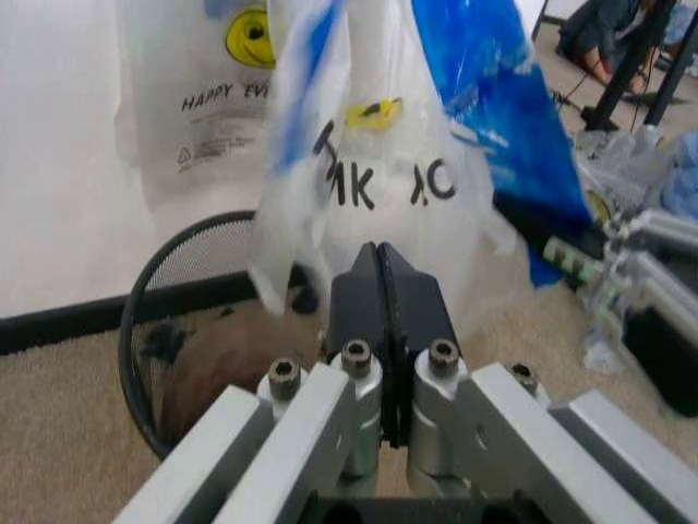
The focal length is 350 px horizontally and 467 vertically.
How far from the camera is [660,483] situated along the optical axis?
0.06 m

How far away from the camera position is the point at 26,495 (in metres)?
0.43

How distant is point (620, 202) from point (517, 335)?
1.627 ft

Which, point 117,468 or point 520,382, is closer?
point 520,382

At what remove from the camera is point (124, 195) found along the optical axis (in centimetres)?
47.3

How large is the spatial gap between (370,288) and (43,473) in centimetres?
54.4

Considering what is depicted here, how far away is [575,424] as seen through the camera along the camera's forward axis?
71 mm

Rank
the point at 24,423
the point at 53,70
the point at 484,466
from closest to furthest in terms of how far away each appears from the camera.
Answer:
the point at 484,466 < the point at 53,70 < the point at 24,423

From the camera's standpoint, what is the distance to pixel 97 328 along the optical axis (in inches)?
21.66

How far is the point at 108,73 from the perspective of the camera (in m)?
0.39

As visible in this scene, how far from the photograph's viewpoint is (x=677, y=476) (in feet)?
0.20

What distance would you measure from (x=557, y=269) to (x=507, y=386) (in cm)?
16.3

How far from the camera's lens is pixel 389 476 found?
0.51m

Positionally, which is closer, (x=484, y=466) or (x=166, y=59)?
(x=484, y=466)

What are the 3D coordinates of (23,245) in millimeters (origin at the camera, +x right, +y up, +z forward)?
(-419, 20, 452)

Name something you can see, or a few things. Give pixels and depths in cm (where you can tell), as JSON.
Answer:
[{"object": "film", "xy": [409, 224]}, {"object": "yellow smiley", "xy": [251, 43], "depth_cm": 42.6}]

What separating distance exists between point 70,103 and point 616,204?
1190mm

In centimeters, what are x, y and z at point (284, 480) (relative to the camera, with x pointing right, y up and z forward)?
(-1.1, -2.7, 5.9)
